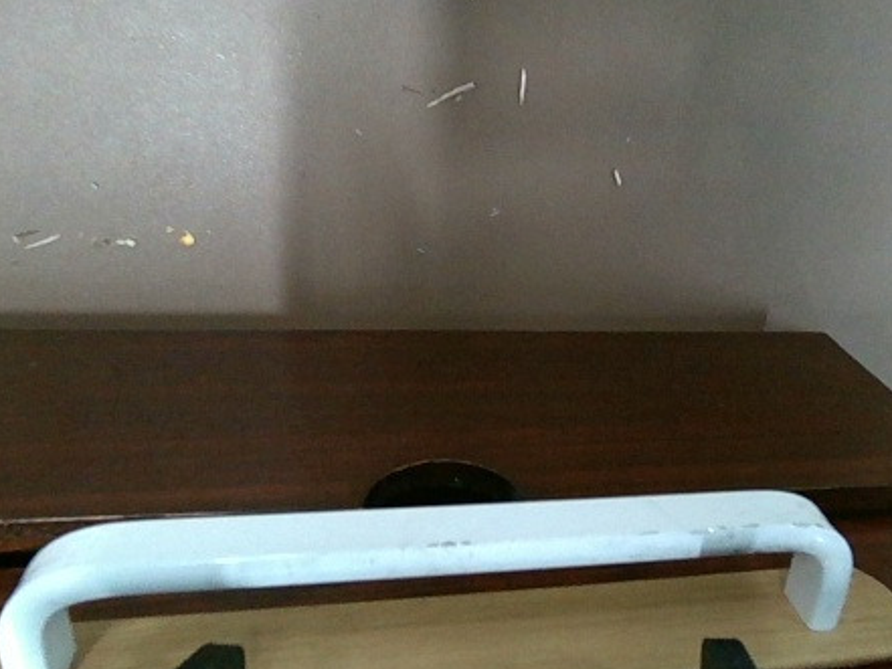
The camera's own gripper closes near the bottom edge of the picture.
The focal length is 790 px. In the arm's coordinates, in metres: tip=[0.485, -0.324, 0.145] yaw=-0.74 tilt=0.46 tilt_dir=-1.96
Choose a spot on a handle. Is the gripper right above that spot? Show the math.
Handle: at (142, 556)
Where the gripper would land: (470, 658)
Offset right in the picture ≈ -0.056 m
Offset up in the picture ≈ 0.040 m
Picture right, in the arm's axes = (cos(yaw), sin(yaw)) = (cos(-0.74), sin(-0.74)) = (0.738, -0.674)
Picture up, in the arm's axes = (-sin(yaw), cos(yaw)) = (0.674, 0.738)
Move = offset right × picture right + offset up × picture up = -0.056 × (0.738, -0.674) + 0.040 × (0.674, 0.738) = (-0.014, 0.067) m
Goal = tip + move = (0.485, -0.324) + (-0.014, 0.067) = (0.471, -0.257) m
Distance to move = √((-0.014)² + 0.067²) = 0.068 m
Lined up (within 0.02 m)? 0.068 ≥ 0.02, so no
